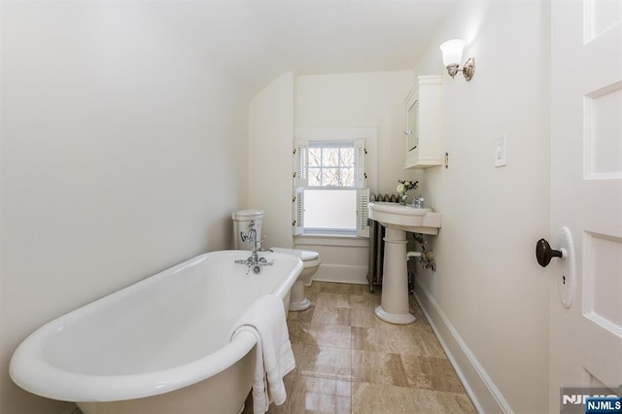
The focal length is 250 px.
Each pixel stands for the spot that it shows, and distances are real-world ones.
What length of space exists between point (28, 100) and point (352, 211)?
2852 millimetres

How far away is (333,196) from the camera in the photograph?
3.30m

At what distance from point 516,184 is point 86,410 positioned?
1.80m

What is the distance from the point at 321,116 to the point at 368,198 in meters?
1.19

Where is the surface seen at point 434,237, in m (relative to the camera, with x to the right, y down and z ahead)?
(1.07, 0.26, 2.19)

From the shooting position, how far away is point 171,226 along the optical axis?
1.80 m

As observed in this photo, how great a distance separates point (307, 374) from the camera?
5.18 feet

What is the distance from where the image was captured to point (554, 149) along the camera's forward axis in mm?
750

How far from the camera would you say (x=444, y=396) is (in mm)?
1424

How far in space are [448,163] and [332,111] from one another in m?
1.72

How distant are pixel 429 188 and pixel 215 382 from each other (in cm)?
222

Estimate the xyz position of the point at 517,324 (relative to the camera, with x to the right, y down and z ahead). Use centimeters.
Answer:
(89, 50, 110)

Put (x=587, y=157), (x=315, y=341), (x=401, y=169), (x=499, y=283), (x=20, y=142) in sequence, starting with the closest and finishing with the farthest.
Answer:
(x=587, y=157) < (x=20, y=142) < (x=499, y=283) < (x=315, y=341) < (x=401, y=169)

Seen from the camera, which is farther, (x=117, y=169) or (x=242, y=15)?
(x=242, y=15)

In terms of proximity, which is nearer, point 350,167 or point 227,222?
point 227,222

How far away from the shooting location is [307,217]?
3371mm

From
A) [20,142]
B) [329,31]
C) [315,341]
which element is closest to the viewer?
[20,142]

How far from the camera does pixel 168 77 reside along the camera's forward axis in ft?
5.73

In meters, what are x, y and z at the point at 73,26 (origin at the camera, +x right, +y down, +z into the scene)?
(-1.06, -0.81, 1.14)

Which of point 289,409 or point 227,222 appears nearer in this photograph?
point 289,409

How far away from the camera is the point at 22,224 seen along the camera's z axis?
97 cm

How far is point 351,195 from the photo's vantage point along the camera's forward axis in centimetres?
326

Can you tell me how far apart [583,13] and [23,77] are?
181cm
